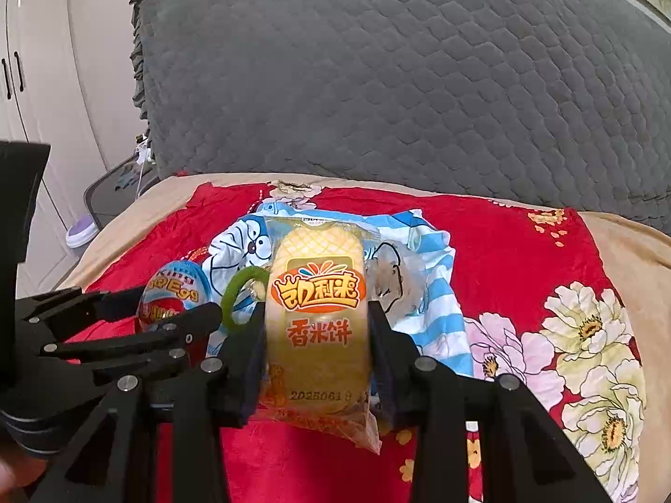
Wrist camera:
- If the grey quilted cushion @ <416, 61> stays put, which way does the yellow rice-cracker packet go to reach it, right or left?
- right
- Relative to the photo, should the grey quilted cushion @ <416, 61> be pushed down or up so it arrives at the yellow rice-cracker packet?
- down
- Quick one: is the grey quilted cushion @ <416, 61> farther from the lens than the yellow rice-cracker packet, or closer?
- farther
